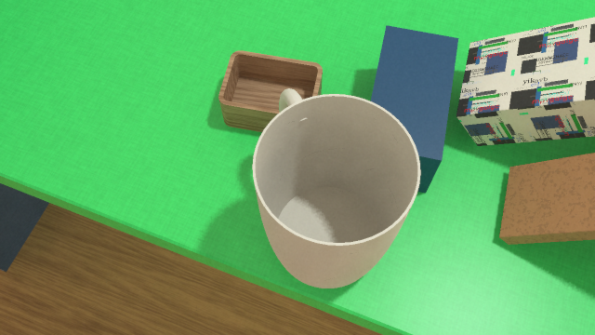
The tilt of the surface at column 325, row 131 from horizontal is 89°.
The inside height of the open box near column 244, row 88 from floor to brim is 0.03m.
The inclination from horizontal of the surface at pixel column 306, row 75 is 90°.
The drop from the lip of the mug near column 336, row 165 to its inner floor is 0.12m.
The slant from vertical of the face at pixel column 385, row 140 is 1°.
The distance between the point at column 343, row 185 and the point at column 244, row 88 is 0.12m.
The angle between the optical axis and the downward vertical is 26°.
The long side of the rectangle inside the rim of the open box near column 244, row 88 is 0.07m.
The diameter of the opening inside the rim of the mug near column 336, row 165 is 0.09m.
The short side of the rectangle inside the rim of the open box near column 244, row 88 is 0.05m.
